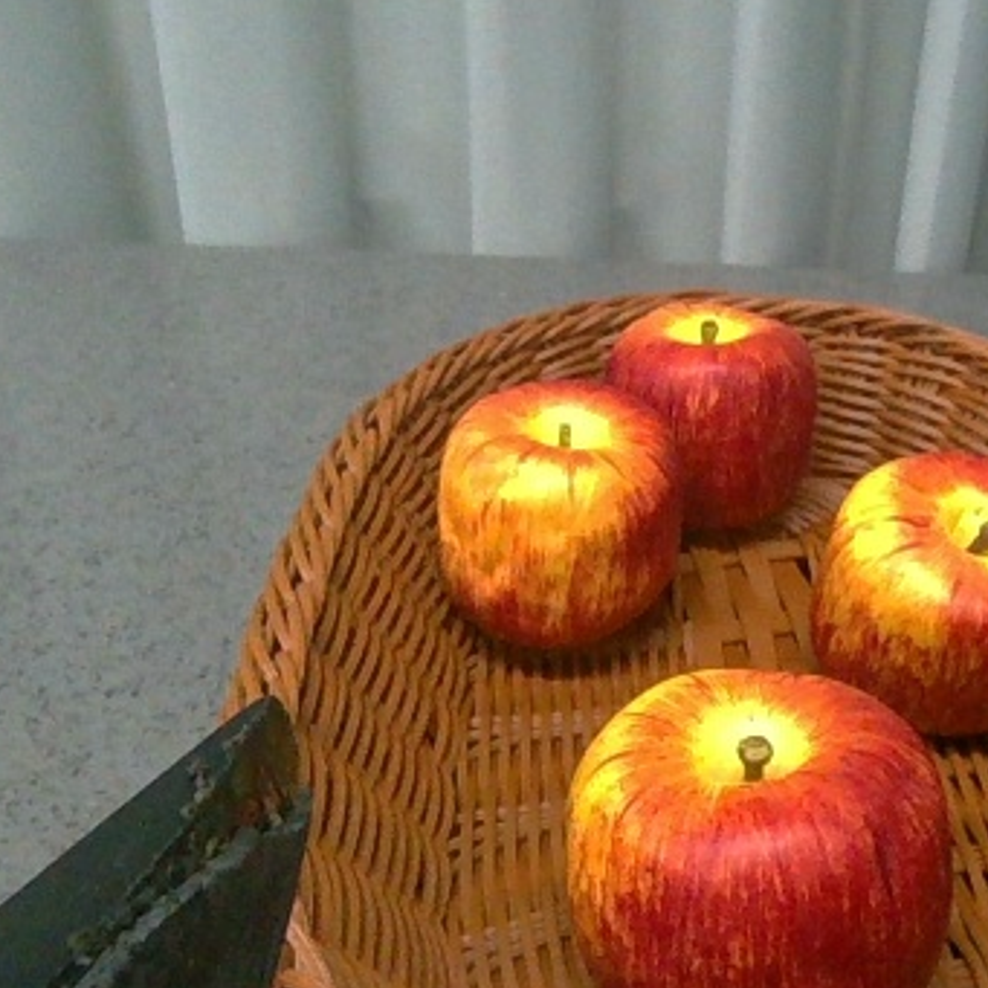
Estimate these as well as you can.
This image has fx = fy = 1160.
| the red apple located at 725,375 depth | 13.5 inches |
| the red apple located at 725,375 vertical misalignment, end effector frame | 3.0 inches down |
